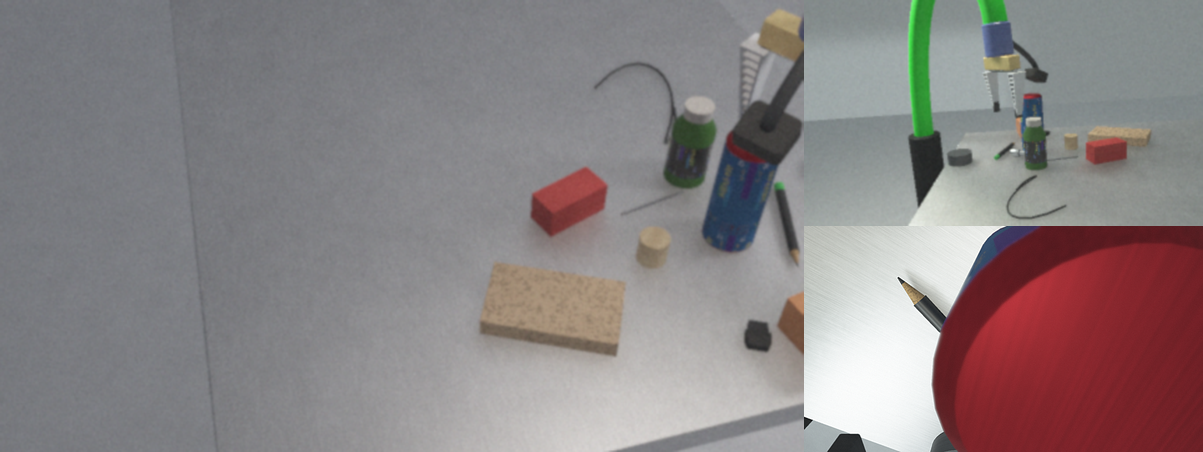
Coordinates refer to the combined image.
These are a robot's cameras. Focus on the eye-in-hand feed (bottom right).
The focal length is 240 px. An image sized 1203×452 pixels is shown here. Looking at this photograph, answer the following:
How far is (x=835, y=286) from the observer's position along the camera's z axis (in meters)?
0.155

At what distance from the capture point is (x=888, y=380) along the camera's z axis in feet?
0.613

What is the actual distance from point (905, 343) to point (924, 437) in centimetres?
9.5

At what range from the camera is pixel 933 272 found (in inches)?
6.06

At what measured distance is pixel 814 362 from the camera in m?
0.177

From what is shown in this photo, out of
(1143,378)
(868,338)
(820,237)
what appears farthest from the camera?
(868,338)

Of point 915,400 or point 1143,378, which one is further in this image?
point 915,400

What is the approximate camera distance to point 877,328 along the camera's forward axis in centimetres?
16.8

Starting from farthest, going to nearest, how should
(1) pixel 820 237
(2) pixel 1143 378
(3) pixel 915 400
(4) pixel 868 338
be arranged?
1. (3) pixel 915 400
2. (4) pixel 868 338
3. (1) pixel 820 237
4. (2) pixel 1143 378

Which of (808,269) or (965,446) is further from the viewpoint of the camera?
(808,269)

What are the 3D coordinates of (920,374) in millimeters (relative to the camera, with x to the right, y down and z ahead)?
(-66, 28, 186)

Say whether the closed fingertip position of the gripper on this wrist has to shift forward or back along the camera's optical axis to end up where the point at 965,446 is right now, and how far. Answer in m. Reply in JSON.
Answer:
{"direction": "back", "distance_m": 0.056}

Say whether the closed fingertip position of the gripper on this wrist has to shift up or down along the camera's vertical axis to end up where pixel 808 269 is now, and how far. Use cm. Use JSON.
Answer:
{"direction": "up", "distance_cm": 8.6}

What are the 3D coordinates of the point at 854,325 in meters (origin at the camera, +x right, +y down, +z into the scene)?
(-0.105, -0.009, 0.166)

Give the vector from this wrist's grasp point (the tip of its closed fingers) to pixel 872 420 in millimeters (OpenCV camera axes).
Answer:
(-108, 28, 111)

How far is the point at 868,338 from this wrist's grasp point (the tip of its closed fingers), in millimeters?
129

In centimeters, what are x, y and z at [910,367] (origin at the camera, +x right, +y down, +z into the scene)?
(-7.2, 2.2, 18.3)

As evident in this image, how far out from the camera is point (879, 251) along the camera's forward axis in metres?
0.147

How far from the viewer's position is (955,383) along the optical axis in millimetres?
31

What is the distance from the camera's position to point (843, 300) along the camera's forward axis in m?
0.159

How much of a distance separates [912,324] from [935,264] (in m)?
0.046

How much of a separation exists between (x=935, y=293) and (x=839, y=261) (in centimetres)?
6.1

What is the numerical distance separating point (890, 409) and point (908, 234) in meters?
0.140

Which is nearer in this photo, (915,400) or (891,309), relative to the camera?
(891,309)

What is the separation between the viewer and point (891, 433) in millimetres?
210

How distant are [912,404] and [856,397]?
1.75 inches

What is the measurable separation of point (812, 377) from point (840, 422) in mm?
47
